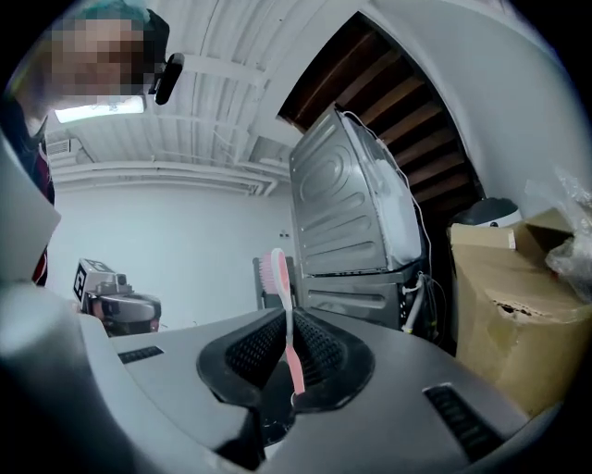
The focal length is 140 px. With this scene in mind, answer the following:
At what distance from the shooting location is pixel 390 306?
14.29 inches

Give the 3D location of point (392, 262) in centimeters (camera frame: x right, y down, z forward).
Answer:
(32.4, 8.3, 40.0)

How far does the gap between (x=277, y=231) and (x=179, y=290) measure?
172.1 centimetres

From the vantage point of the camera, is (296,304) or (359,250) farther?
(296,304)

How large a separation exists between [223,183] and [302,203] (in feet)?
5.911

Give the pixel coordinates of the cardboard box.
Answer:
(504,315)

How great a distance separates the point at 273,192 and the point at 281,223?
651 millimetres

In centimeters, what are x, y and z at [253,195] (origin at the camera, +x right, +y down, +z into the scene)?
(-71.1, -73.3, 237.4)

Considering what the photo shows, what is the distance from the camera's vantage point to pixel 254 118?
1.144 m

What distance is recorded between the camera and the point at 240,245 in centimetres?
202.2

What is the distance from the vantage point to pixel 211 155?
175.9 cm

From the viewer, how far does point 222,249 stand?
1885mm

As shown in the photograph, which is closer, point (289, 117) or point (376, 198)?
point (376, 198)

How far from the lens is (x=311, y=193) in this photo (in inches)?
28.46

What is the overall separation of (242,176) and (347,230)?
1844 millimetres

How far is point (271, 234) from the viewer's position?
2341 mm

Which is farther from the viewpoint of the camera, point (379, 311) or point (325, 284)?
point (325, 284)

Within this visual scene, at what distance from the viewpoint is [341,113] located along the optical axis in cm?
57.0

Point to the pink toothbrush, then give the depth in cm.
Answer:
[289, 332], 9.7 cm
